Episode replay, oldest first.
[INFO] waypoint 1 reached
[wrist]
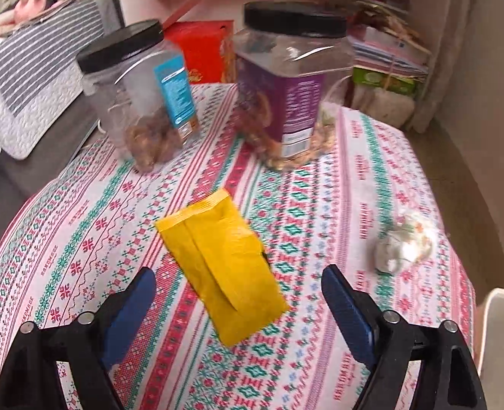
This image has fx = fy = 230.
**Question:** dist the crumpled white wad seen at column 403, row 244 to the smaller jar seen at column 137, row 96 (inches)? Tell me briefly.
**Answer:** Around 10 in, point to point.

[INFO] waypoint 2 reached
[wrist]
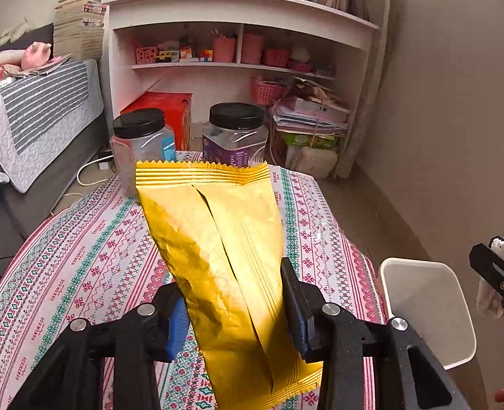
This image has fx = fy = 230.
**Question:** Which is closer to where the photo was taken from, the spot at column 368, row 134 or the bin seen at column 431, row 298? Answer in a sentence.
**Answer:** The bin seen at column 431, row 298 is in front.

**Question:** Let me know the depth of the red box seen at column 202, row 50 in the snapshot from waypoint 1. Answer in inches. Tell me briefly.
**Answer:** 24 in or so.

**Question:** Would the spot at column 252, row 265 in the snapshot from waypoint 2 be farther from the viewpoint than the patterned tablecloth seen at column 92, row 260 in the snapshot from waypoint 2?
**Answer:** no

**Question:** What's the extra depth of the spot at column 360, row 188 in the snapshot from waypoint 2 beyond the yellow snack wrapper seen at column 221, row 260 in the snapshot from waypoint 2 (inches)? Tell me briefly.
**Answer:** 37 in.

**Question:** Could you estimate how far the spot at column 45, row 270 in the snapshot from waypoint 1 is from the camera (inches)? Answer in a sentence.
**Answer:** The depth is 7 in.

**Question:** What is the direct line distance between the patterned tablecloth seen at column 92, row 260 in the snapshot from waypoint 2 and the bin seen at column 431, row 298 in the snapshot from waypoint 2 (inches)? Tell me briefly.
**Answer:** About 26 in apart.

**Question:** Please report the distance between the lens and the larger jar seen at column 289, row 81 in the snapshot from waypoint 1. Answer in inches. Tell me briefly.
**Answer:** 6 in.

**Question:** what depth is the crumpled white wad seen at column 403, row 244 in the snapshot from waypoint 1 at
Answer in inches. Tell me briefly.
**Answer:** 6 in from the camera.

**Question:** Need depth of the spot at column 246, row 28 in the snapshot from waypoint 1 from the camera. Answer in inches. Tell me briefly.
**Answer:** Looks like 6 in.

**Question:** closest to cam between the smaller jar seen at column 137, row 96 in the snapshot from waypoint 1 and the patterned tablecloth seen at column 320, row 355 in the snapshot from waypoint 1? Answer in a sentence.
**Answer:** The patterned tablecloth is in front.

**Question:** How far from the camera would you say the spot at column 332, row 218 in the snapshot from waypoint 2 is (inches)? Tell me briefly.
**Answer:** 17 in, roughly.

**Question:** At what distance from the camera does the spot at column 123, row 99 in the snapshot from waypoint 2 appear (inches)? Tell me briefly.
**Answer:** Roughly 31 in from the viewpoint.

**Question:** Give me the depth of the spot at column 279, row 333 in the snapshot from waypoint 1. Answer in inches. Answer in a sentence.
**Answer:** It's 6 in away.

